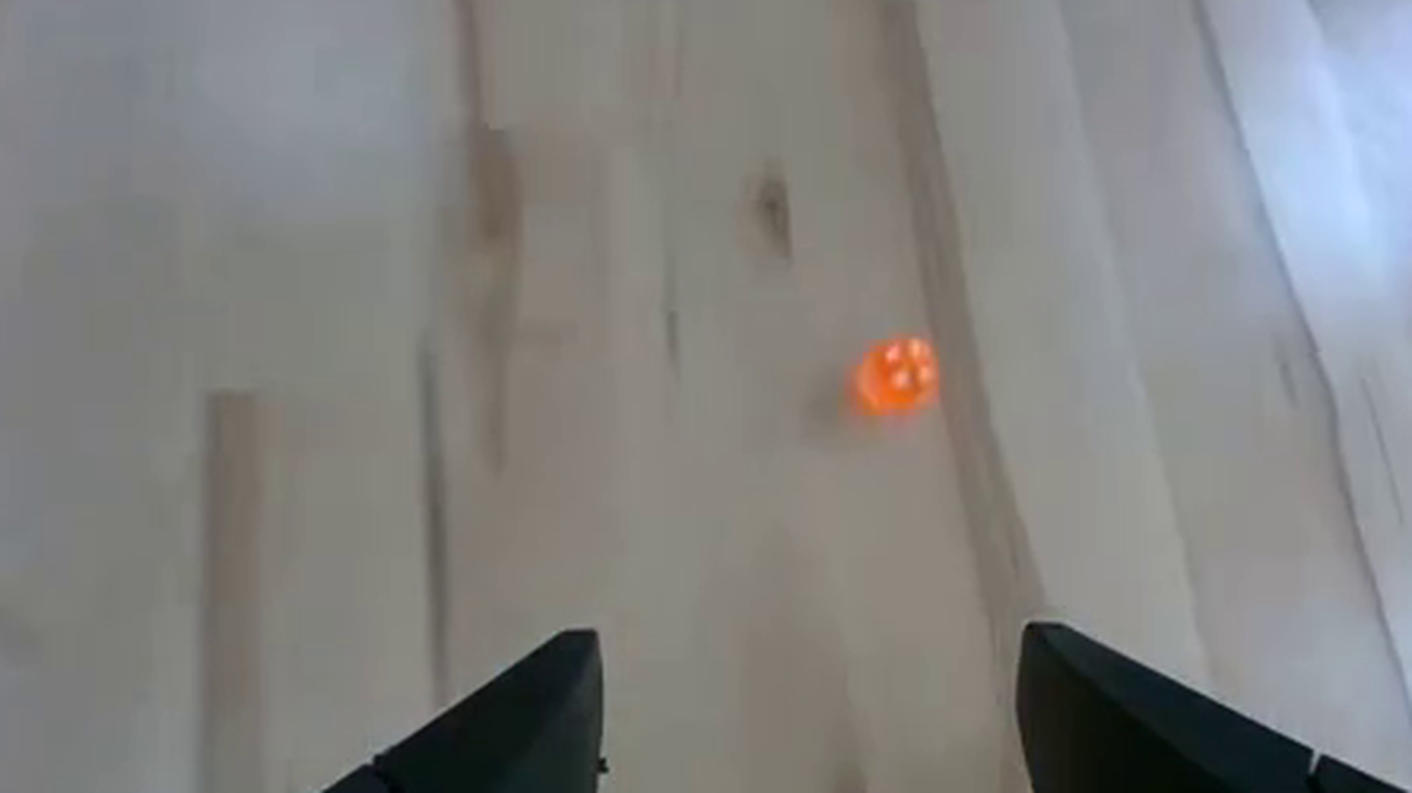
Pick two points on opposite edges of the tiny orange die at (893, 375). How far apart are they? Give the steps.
True size ≈ 2.2 cm
Endpoints: (848, 375), (937, 375)
Size in pixels = 937 − 848 = 89 px
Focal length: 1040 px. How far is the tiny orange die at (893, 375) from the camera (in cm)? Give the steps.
Distance = focal length × true size ÷ size in pixels = 1040 × 2.2 ÷ 89 = 25.7 cm
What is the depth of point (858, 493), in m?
0.24
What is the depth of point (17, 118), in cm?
21.9
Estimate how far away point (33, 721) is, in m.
0.19
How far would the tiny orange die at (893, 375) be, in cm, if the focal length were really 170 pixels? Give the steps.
Distance = focal length × true size ÷ size in pixels = 170 × 2.2 ÷ 89 = 4.2 cm
